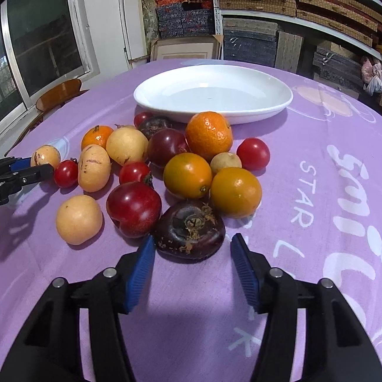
What is the true 3D distance from the pale round fruit at (79, 219) to the dark purple fruit at (191, 229)? A rough figure will do.
3 inches
For this photo, is the pale round fruit at (79, 219) or pixel (307, 119) closer to the camera?
the pale round fruit at (79, 219)
From this vantage point, how far off is the dark purple fruit at (191, 229)? A rough figure will do.
5 inches
What distance separates the red plum at (133, 209) from the camera? A rough figure will do.
5 inches
depth from camera for the orange-yellow fruit at (235, 192)
A rough figure will do.
5 inches
camera to pixel (134, 191) distance pls
A rough figure will do.
5 inches
the depth at pixel (232, 198)? A rough figure will do.
5 inches
From this vantage point, how far off is pixel (177, 320)? A rough figure will do.
4 inches
